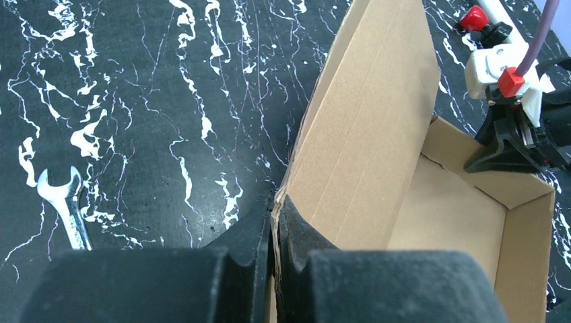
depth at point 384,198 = 10 inches
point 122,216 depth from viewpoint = 11 inches
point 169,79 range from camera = 14 inches
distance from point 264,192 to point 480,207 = 12 inches
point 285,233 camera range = 4 inches
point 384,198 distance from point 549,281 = 13 inches
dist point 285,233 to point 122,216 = 10 inches
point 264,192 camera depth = 13 inches
